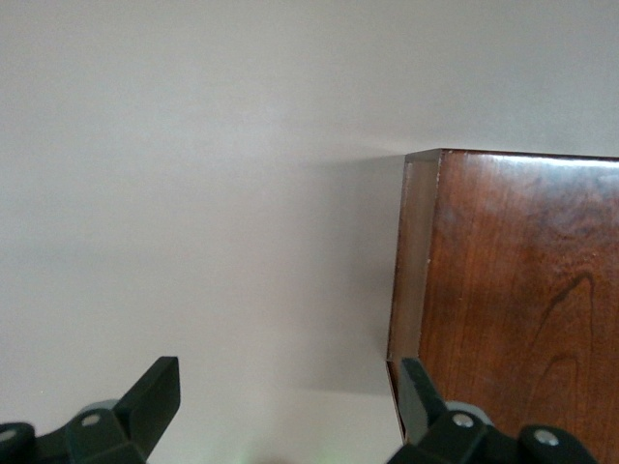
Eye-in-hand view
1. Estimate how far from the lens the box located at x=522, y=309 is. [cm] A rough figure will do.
39 centimeters
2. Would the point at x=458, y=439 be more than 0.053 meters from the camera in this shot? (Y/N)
Y
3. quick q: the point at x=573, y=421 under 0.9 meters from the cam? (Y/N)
Y
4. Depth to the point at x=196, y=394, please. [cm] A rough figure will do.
68 centimeters
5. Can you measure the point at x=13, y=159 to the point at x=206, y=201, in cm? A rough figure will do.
34 centimeters
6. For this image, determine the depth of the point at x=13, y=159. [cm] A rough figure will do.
63 centimeters
